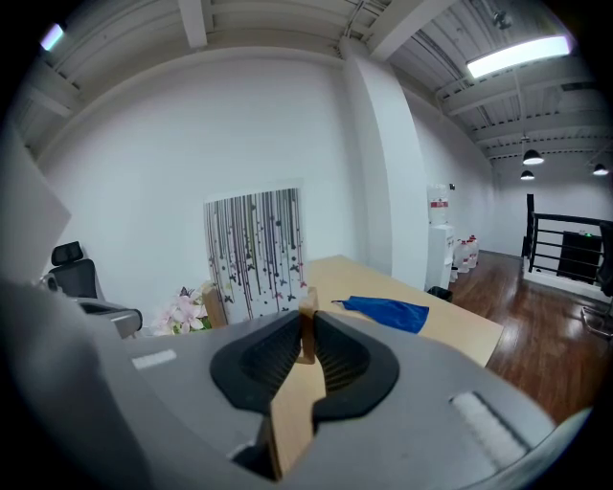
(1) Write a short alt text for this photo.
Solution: A gripper holds a wooden piece near a table with a blue cloth in a white-walled room.
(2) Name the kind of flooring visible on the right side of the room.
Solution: Dark, shiny wood-look flooring
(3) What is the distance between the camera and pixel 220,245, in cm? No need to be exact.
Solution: 12 cm.
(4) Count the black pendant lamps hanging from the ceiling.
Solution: Three pendant lamps
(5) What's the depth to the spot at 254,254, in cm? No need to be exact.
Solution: 12 cm.
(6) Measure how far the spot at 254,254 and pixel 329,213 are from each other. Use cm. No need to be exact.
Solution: 98 cm.
